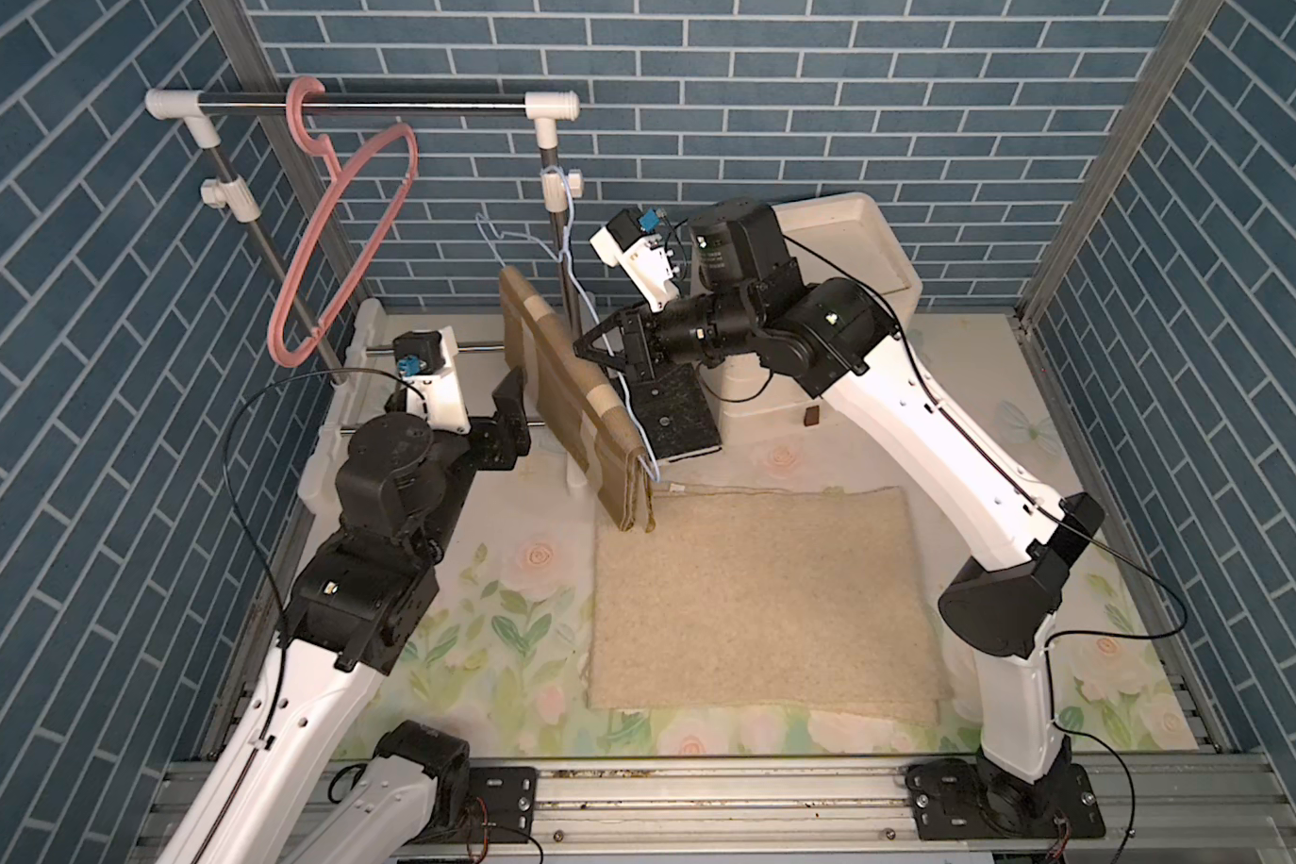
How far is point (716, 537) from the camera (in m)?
0.938
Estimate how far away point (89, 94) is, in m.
0.670
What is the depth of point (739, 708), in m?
0.812
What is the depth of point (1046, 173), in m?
1.062
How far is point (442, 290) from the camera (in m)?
1.235
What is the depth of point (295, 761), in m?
0.427
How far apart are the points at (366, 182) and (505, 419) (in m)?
0.644
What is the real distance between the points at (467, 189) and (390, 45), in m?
0.226
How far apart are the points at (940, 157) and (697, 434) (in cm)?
55.1
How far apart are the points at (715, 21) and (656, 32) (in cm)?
7.6
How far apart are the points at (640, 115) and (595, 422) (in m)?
0.483
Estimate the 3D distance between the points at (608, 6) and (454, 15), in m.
0.197
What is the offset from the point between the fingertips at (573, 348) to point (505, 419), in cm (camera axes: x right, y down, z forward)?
-5.3, 6.4, -5.3
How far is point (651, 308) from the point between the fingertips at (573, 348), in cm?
10.5
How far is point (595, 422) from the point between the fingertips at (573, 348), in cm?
10.8
